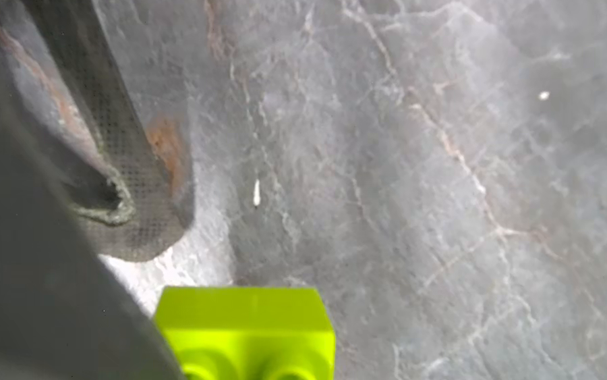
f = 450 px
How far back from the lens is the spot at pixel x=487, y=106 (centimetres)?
approx. 11.7 cm
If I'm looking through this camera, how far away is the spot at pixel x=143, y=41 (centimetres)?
approx. 10.3 cm
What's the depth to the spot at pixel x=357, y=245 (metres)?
approx. 0.119 m
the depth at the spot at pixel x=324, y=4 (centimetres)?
approx. 10.8 cm
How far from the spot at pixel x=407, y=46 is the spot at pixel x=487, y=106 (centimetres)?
approx. 2.4 cm
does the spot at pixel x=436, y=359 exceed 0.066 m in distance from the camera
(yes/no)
yes
